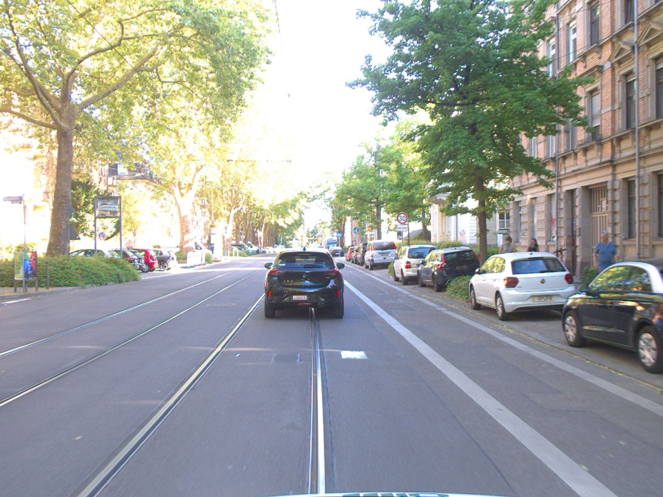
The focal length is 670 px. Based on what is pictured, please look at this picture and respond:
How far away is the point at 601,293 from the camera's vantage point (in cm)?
1011

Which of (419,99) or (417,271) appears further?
(417,271)

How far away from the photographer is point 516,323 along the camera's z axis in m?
14.2

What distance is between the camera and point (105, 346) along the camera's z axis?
34.6 ft

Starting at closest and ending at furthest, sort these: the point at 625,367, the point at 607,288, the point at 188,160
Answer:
the point at 625,367, the point at 607,288, the point at 188,160

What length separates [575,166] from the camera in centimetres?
2718

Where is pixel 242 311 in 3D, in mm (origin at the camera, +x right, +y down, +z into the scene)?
(-2092, 1407, 15804)

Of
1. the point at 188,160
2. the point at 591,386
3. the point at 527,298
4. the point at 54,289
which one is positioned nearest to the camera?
the point at 591,386

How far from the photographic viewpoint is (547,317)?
1508 cm

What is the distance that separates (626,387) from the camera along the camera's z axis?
7.72m

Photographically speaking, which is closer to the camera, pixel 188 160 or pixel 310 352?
pixel 310 352

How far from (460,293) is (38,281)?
13663mm

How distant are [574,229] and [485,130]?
1170 centimetres

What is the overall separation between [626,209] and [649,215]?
74.2 inches

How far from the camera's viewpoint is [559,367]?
9.06 meters

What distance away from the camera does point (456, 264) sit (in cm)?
2345

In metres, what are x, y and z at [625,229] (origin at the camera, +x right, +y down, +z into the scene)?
(10.26, -0.63, 22.89)

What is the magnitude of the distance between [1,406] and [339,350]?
4646 mm

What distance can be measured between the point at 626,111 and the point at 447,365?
57.2 ft

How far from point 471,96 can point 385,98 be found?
10.3 feet

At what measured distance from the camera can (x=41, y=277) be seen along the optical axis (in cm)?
2468

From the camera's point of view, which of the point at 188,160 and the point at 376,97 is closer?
the point at 376,97

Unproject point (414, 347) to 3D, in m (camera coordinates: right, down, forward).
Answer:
(1.30, 1.47, 10.39)
